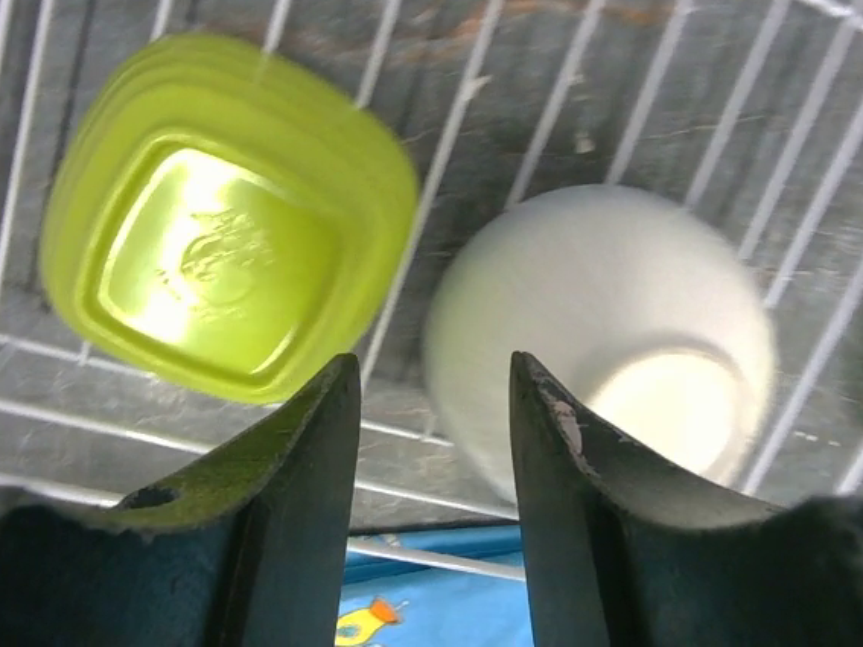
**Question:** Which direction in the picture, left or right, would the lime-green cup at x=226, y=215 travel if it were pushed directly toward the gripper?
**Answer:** Right

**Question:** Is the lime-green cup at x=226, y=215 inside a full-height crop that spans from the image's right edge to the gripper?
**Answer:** No

